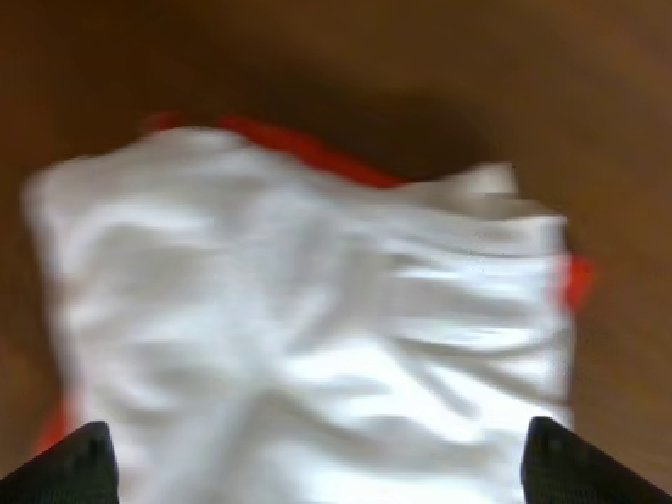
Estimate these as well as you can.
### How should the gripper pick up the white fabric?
Pinch a raised fold and lift gently.

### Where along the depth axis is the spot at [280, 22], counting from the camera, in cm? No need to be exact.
The camera depth at the spot at [280, 22] is 27 cm.

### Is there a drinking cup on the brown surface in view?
No, no cup is visible.

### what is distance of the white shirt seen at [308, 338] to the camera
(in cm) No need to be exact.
From the lens, the white shirt seen at [308, 338] is about 19 cm away.

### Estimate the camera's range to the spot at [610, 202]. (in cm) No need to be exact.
The depth of the spot at [610, 202] is 27 cm.

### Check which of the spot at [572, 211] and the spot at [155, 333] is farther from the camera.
Comparing the spot at [155, 333] and the spot at [572, 211], the more distant object is the spot at [572, 211].

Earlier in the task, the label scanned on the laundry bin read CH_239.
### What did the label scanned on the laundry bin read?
The label on the laundry bin read CH_239.

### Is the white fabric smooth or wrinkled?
The white fabric is wrinkled.

